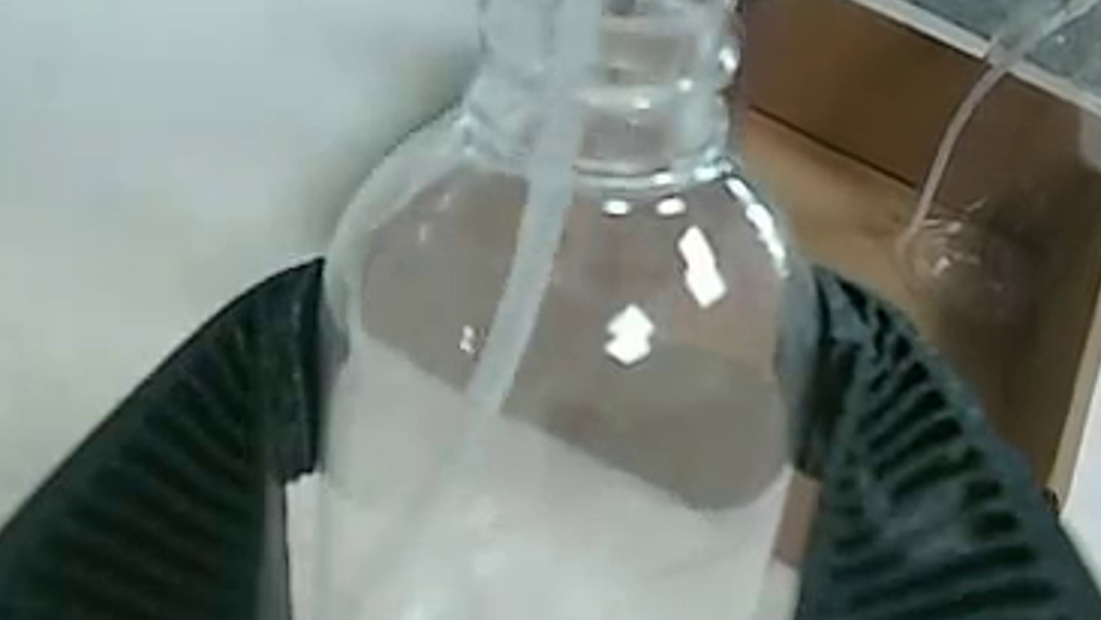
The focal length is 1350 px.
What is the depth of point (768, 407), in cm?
12.1
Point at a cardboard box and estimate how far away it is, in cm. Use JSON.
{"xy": [849, 91], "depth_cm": 39.0}
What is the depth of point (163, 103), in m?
0.373
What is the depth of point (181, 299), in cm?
32.1
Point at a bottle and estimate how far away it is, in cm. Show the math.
Pixel: (542, 567)
Edges: (332, 378), (798, 394)
Size in pixels = √((798 − 332)² + (394 − 378)²) = 466 px
True size ≈ 4.2 cm
Distance = focal length × true size / size in pixels = 1350 × 4.2 / 466 = 12.2 cm
